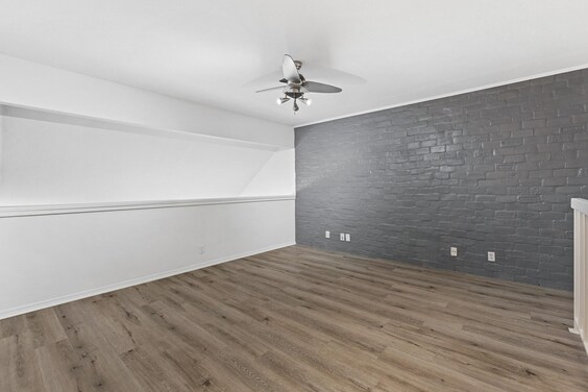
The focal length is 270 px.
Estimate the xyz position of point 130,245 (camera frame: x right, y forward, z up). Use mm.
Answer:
(-2010, 3364, -606)

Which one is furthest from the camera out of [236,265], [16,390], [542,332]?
[236,265]

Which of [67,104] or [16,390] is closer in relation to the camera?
[16,390]

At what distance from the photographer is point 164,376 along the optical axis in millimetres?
1728

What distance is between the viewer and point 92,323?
2416 millimetres

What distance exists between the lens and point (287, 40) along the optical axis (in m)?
2.12

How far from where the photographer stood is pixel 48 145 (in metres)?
2.79

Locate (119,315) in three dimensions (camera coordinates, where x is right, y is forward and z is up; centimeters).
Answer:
(-163, 256, -111)

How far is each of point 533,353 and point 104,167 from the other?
4424mm

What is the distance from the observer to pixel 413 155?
3779mm

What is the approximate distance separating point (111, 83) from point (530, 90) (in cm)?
467

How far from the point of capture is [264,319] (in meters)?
2.42

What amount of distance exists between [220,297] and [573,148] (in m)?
4.05

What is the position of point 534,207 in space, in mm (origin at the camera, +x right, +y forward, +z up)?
(2719, 2934, -132)

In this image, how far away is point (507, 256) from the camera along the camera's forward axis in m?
3.11

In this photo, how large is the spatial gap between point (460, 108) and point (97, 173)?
15.1 ft

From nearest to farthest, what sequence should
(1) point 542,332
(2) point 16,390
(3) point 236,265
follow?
(2) point 16,390 < (1) point 542,332 < (3) point 236,265

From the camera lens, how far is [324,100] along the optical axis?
366 centimetres

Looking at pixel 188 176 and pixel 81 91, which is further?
pixel 188 176

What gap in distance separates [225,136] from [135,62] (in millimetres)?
1597

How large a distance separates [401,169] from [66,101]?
4.07 metres

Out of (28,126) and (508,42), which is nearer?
(508,42)

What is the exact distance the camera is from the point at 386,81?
302 centimetres
